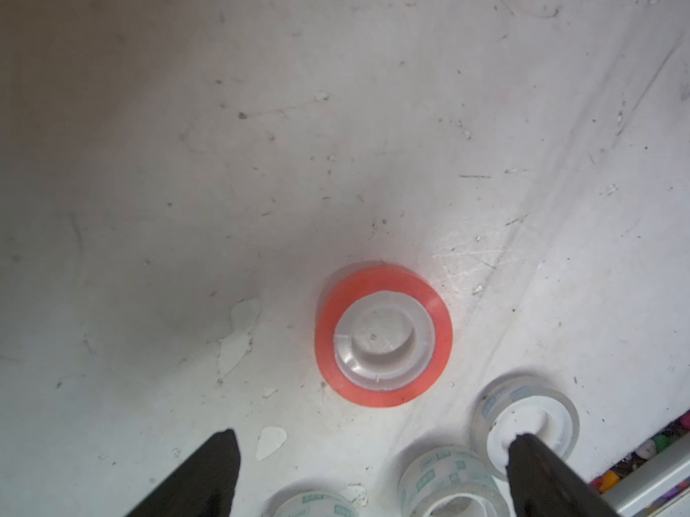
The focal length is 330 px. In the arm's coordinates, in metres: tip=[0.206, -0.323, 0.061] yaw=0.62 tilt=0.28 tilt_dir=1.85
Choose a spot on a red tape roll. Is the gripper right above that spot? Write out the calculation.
Red tape roll: pixel (387, 278)
Where the gripper would land: (369, 376)
Offset right in the picture ≈ 0.007 m
Offset up in the picture ≈ 0.039 m
Picture right, in the arm's axes = (cos(yaw), sin(yaw)) = (cos(0.62), sin(0.62)) = (0.814, 0.581)
Picture up, in the arm's axes = (-sin(yaw), cos(yaw)) = (-0.581, 0.814)
Move = offset right * picture right + offset up * picture up = 0.007 * (0.814, 0.581) + 0.039 * (-0.581, 0.814) = (-0.017, 0.036) m
Goal = tip + move = (0.206, -0.323) + (-0.017, 0.036) = (0.189, -0.287) m
Distance to move = sqrt((-0.017)^2 + 0.036^2) = 0.040 m
Lined up (within 0.02 m)? 0.040 >= 0.02, so no
